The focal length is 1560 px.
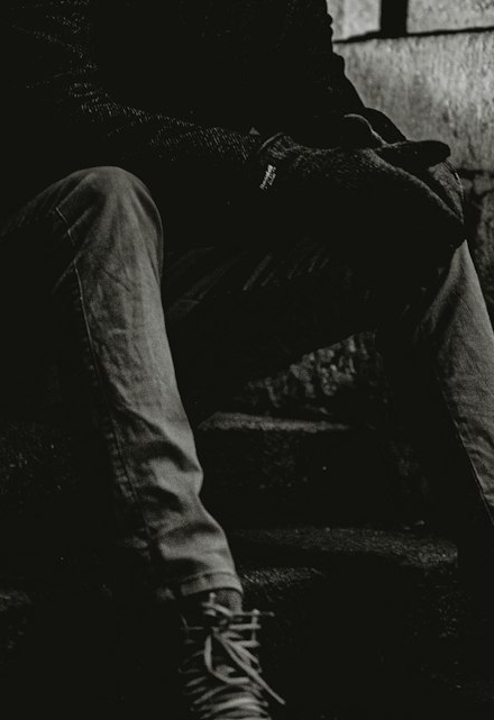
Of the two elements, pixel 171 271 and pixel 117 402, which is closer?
pixel 117 402

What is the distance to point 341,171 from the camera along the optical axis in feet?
7.58

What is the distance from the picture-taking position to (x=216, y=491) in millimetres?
2960

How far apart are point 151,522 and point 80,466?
0.15 meters

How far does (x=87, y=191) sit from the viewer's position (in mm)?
2113

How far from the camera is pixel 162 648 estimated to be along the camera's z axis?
195 centimetres

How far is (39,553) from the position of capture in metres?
2.44

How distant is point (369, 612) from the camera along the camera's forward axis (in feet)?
8.54

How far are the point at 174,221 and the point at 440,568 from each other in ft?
2.64

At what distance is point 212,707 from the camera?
191 centimetres

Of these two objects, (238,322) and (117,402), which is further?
(238,322)

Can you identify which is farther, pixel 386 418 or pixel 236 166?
pixel 386 418

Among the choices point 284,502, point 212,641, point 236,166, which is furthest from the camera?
point 284,502

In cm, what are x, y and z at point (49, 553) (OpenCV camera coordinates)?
(-30, 29, 244)

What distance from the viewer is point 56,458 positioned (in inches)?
105

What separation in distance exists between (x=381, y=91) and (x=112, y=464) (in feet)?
5.46

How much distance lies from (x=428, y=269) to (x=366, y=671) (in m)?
0.69

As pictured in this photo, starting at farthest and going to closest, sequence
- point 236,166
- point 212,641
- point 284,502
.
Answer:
point 284,502 > point 236,166 > point 212,641

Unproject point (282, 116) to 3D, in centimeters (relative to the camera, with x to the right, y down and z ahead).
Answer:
(6, -44, 280)

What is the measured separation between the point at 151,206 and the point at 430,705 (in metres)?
0.94

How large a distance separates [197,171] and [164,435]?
471 mm

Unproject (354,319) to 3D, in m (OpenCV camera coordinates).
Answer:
(0.17, -0.06, 2.43)

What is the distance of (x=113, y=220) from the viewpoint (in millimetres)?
2084
